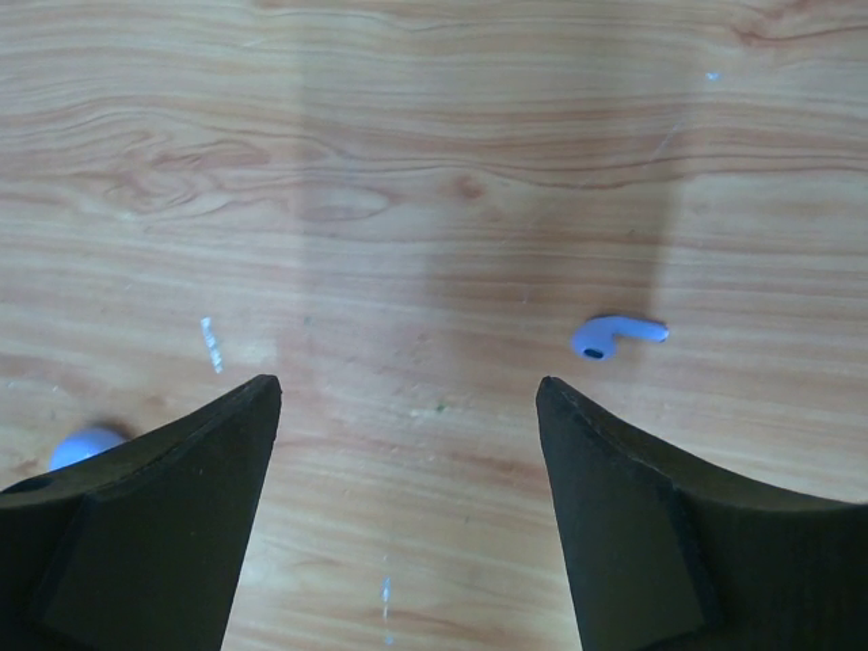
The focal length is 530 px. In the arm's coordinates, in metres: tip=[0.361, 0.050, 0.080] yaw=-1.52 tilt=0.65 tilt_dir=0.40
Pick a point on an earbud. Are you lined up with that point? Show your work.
Earbud: pixel (594, 345)
Going straight down, the gripper lands at: (453, 332)
Gap right in the picture: about 0.053 m
Gap up in the picture: about 0.001 m
Picture right, in the arm's axes = (cos(yaw), sin(yaw)) = (cos(-1.52), sin(-1.52)) = (0.051, -0.999)
Picture up, in the arm's axes = (-sin(yaw), cos(yaw)) = (0.999, 0.051)
Move = gap right * picture right + gap up * picture up = 0.053 * (0.051, -0.999) + 0.001 * (0.999, 0.051) = (0.004, -0.053) m
New position = tip + move = (0.361, 0.050) + (0.004, -0.053) = (0.365, -0.003) m
Length of the move = sqrt(0.004^2 + (-0.053)^2) = 0.053 m
Lined up (within 0.02 m)? 0.053 >= 0.02, so no
